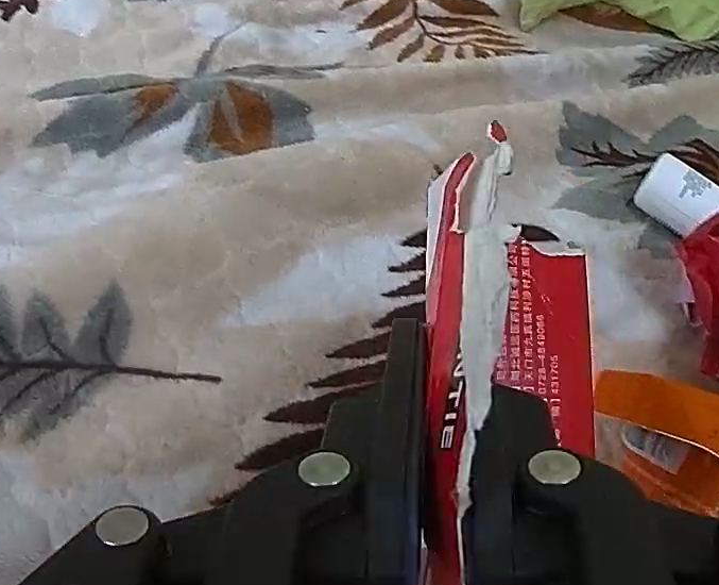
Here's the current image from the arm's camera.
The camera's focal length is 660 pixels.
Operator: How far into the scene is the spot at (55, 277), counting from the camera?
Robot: 21.3 centimeters
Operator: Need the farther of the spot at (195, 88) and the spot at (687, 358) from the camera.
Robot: the spot at (195, 88)
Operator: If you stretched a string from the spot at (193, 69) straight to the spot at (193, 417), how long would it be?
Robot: 20.3 centimeters
